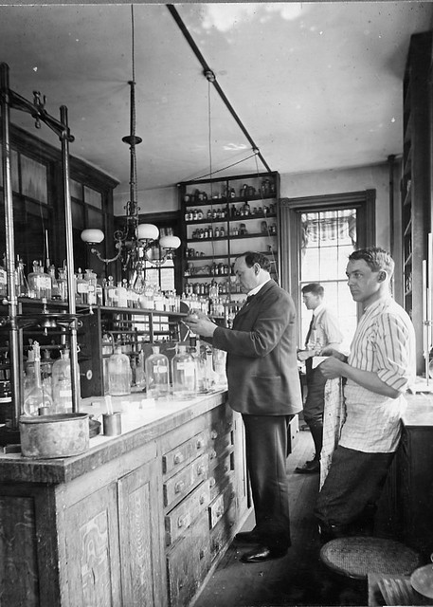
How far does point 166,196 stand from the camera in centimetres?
755

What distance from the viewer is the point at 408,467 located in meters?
2.14

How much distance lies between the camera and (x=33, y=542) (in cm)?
136

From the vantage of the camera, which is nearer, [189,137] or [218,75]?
[218,75]

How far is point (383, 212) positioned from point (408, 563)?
5.39 meters

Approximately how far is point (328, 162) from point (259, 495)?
4984 millimetres

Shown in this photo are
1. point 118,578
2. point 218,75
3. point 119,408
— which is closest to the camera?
point 118,578

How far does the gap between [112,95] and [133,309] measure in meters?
2.47

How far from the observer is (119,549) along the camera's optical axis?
5.35 ft

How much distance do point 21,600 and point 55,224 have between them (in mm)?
5205

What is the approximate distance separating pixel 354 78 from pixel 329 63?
39 cm

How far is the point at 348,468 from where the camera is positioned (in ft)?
7.48

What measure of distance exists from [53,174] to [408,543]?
536 cm

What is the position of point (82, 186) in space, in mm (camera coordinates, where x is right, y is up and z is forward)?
(-1757, 1539, 6582)

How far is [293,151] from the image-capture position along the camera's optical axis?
6082 mm

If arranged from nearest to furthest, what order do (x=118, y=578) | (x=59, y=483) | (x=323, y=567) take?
(x=59, y=483), (x=118, y=578), (x=323, y=567)

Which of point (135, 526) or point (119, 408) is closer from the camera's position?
point (135, 526)

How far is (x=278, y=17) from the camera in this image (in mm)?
3371

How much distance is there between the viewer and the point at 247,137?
18.5 ft

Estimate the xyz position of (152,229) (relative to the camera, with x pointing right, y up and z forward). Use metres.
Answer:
(-0.61, 0.70, 4.76)

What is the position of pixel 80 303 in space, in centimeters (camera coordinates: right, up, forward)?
(-72, 0, 264)

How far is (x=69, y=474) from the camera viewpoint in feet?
4.39

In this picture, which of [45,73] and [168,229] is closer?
[45,73]
